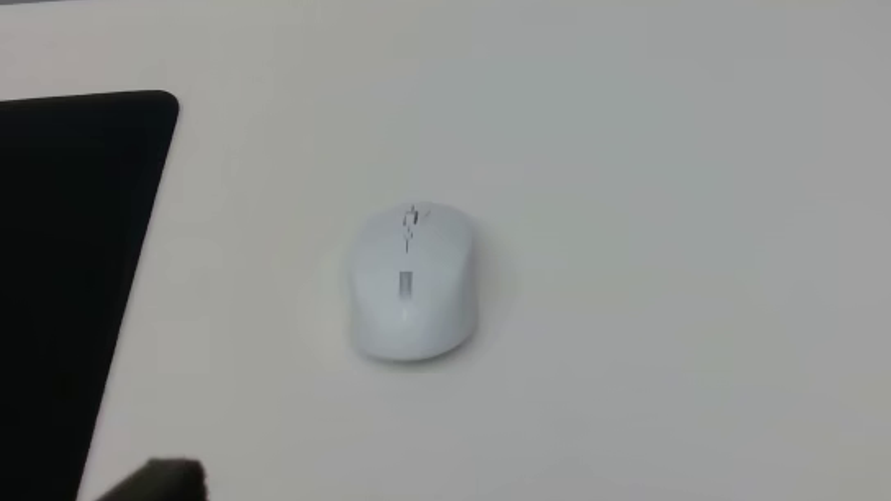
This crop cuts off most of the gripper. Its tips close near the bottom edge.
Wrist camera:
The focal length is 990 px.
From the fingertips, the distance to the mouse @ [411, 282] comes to 348 mm.
